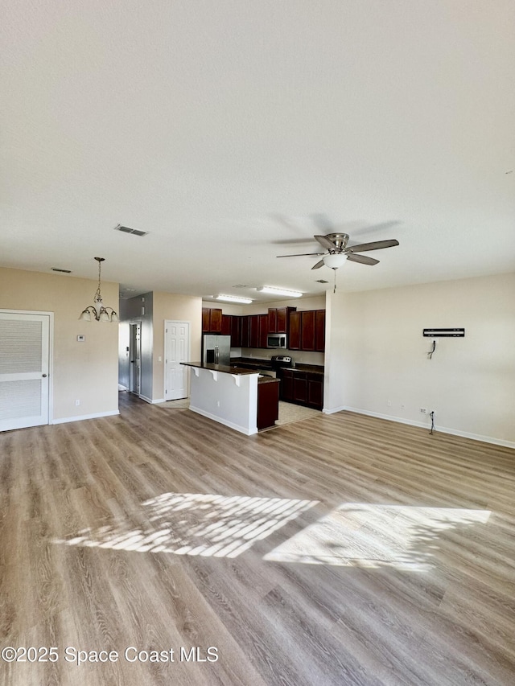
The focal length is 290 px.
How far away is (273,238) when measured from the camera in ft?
10.6

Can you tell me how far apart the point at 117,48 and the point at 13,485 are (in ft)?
13.5

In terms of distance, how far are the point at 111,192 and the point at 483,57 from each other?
2310 mm

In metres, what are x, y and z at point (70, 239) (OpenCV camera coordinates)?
(-2.16, -1.20, 3.36)

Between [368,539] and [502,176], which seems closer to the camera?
[502,176]

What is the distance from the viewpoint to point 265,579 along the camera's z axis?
6.77 feet

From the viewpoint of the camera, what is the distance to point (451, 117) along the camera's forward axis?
145cm

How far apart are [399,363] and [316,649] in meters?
5.23

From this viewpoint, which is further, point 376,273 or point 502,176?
point 376,273

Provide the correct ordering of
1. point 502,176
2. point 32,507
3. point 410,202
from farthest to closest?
point 32,507
point 410,202
point 502,176

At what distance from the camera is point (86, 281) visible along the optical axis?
227 inches

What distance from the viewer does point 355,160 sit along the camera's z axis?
1822 millimetres

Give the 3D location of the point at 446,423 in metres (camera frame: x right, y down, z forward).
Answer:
(3.48, 1.48, 5.38)

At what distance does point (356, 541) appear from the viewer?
8.13 ft

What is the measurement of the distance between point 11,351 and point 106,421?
201cm

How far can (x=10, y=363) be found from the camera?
498cm

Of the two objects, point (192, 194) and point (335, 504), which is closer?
point (192, 194)

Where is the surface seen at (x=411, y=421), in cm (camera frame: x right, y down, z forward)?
(307, 157, 581)

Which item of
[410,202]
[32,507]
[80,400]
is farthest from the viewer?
[80,400]

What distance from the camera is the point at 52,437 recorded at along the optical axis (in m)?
4.79

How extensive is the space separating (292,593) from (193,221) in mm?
3079

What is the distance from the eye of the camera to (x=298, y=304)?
8.30 m

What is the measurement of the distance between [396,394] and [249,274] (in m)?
3.89
